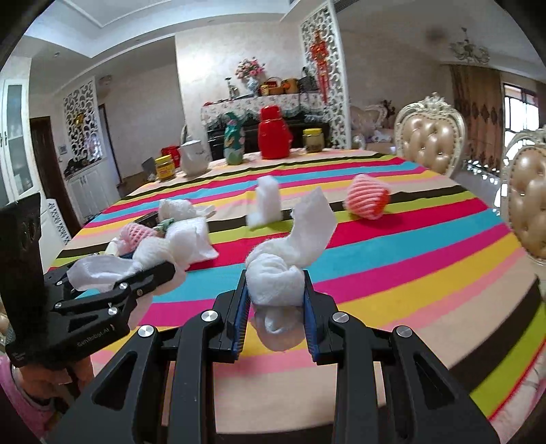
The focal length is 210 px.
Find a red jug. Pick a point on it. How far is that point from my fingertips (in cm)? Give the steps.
Where the fingertips would meet: at (276, 283), depth ≈ 12.9 cm
Red jug: at (273, 131), depth ≈ 82.7 cm
Ahead = object depth - fingertip depth = 82.7 - 12.9 = 69.8 cm
Right of the fingertips ≈ -0.8 cm
Down from the fingertips ≈ -43.4 cm
Straight-line distance = sqrt(ahead^2 + right^2 + down^2) = sqrt(69.8^2 + (-0.8)^2 + (-43.4)^2) = 82.2 cm
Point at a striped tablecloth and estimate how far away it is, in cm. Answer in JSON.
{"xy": [392, 259], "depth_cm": 27.0}
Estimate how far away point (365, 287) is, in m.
0.24
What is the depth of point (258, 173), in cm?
71.1
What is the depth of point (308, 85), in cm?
233.5
